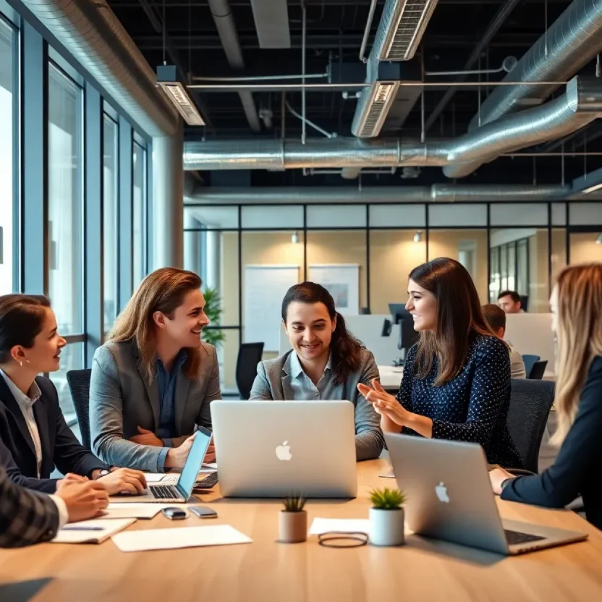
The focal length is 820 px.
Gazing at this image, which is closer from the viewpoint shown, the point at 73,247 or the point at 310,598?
the point at 310,598

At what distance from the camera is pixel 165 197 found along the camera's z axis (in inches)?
365

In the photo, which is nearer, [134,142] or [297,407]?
[297,407]

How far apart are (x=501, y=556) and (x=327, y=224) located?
40.4ft

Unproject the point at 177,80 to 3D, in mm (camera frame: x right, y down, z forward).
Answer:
(-931, -1656, 6188)

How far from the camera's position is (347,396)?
319cm

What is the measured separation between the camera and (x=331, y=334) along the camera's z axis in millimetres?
3262

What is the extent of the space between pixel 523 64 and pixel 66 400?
202 inches

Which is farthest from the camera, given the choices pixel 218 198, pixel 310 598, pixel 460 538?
pixel 218 198

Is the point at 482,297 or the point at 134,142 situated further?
the point at 482,297

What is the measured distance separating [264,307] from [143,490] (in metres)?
11.5

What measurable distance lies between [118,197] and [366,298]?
5.66 m

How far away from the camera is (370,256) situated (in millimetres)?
13914

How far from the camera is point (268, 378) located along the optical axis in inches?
127

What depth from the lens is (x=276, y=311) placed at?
13930 mm

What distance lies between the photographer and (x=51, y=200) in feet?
23.0

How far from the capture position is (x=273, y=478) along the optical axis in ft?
7.69

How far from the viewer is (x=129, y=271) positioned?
945 centimetres

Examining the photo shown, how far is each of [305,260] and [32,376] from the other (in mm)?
11465

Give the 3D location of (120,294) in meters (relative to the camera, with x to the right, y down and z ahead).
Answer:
(-2.08, -0.07, 9.48)

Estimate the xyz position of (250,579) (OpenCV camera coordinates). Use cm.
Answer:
(-10, 56, 166)

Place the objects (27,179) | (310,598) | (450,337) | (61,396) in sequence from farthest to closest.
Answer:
1. (61,396)
2. (27,179)
3. (450,337)
4. (310,598)

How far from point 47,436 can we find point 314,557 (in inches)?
50.0
